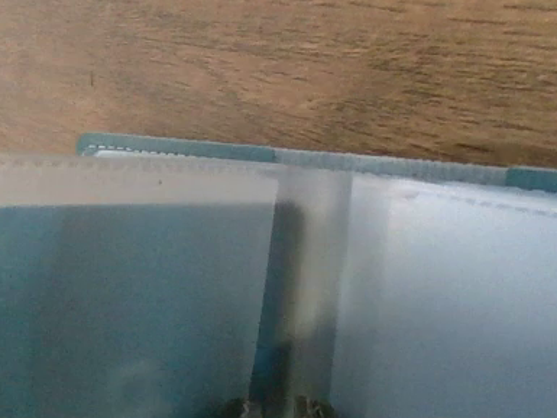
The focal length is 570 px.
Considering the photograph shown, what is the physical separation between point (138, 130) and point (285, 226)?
0.057 metres

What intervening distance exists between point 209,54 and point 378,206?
5.5cm

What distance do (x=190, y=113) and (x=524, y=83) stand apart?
69mm

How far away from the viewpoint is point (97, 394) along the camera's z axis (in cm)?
7.0

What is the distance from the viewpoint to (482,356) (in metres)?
0.075

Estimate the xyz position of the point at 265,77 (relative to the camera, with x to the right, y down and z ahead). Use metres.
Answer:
(-0.002, -0.025, 0.109)

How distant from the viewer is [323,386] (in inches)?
3.60

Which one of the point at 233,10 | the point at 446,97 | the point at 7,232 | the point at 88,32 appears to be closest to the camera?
the point at 7,232

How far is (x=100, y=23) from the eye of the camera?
14.5 centimetres

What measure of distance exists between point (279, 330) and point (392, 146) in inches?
1.42

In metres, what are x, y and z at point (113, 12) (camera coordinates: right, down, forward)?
(-0.041, -0.049, 0.142)

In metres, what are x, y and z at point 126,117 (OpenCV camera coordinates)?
(-0.037, -0.022, 0.138)

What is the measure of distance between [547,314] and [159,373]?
5.2cm

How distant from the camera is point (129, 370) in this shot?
0.073 meters

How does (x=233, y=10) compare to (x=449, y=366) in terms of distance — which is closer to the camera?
(x=449, y=366)

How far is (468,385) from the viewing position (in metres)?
0.076

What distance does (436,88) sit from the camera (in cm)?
8.7

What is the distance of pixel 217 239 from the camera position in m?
0.086

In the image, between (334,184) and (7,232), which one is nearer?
(7,232)

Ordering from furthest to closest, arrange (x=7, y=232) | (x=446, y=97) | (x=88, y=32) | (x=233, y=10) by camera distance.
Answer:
(x=88, y=32) → (x=233, y=10) → (x=446, y=97) → (x=7, y=232)

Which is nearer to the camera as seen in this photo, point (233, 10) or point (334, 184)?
point (334, 184)

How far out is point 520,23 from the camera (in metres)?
0.079

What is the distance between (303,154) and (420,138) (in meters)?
0.022
